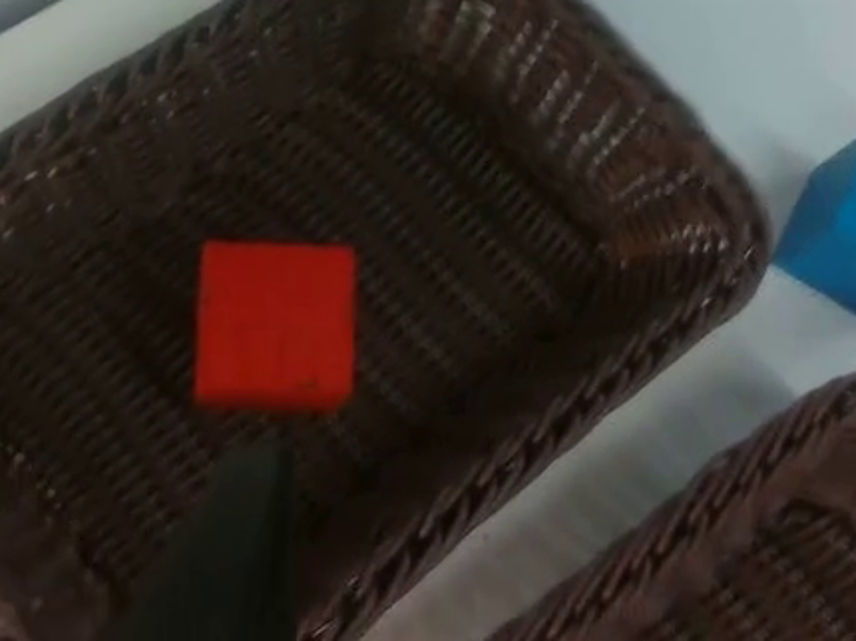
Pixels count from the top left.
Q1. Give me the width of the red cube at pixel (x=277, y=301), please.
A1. 1.9 inches

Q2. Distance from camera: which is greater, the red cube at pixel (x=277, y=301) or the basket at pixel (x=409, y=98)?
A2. the basket

